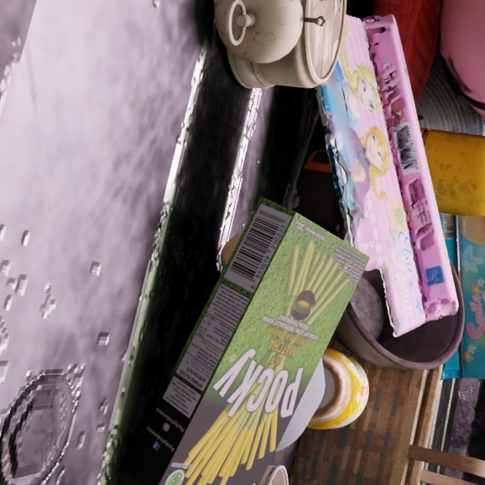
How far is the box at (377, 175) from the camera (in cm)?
55.6
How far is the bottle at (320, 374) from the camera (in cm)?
47.9
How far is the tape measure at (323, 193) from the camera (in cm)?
58.1
